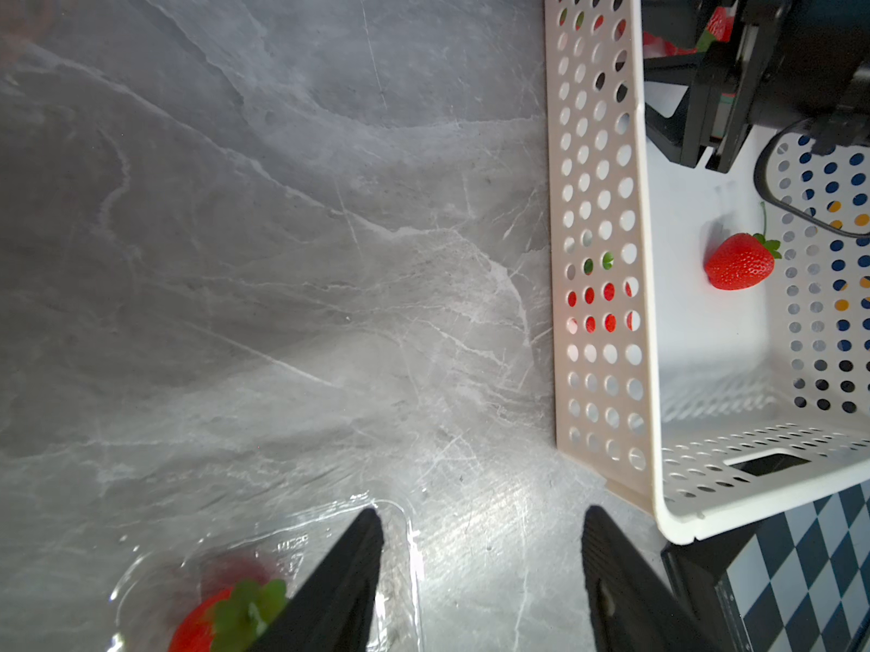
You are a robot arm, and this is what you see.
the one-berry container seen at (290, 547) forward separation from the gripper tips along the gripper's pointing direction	4.1 centimetres
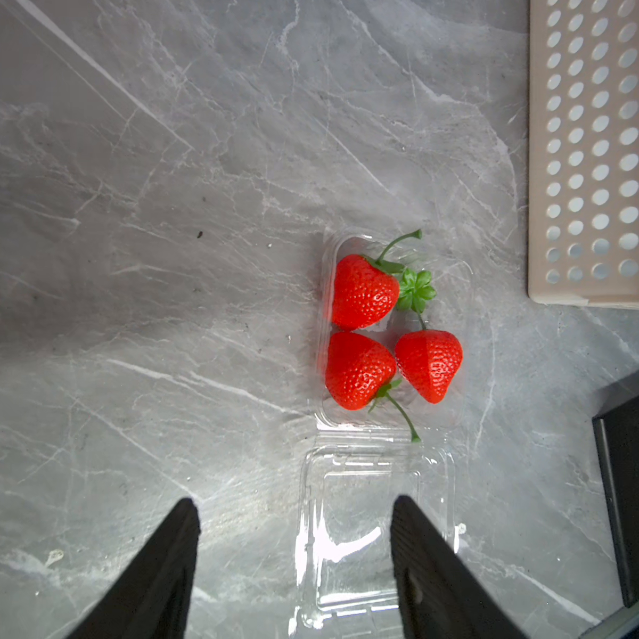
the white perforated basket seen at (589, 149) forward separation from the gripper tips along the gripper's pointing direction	19.4 centimetres
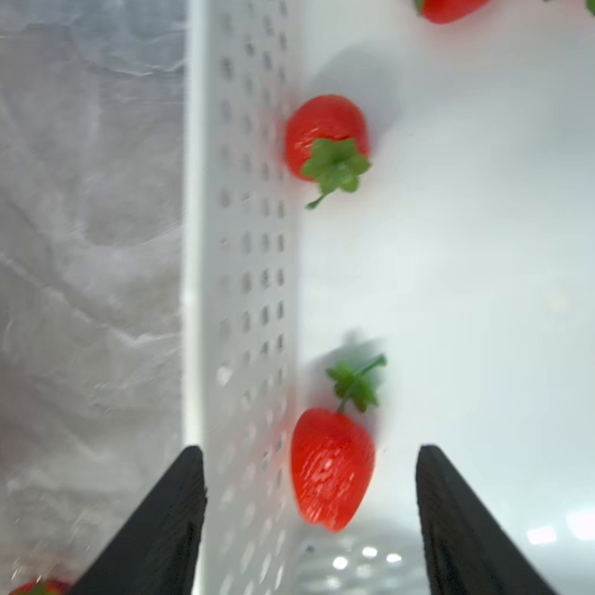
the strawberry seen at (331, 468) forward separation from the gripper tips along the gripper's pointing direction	4.5 centimetres
